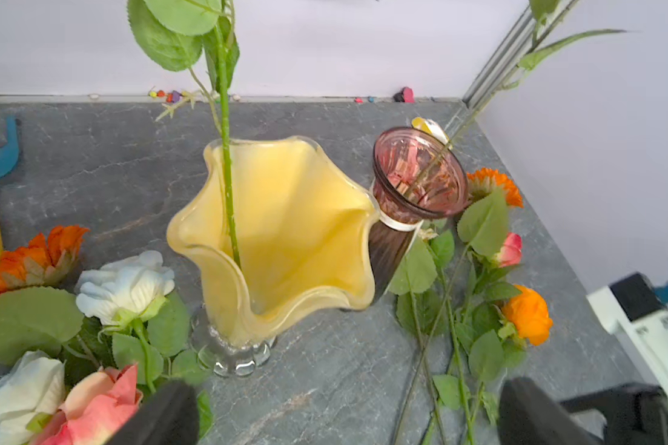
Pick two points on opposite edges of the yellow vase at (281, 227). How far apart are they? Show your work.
Physical size ≈ 13.9 cm
Edge pixels: (189, 258), (372, 197)
Size in the image = √((372 - 189)² + (258 - 197)²) = 193 px
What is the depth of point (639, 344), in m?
0.303
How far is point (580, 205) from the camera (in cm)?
70.4
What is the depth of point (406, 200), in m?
0.349
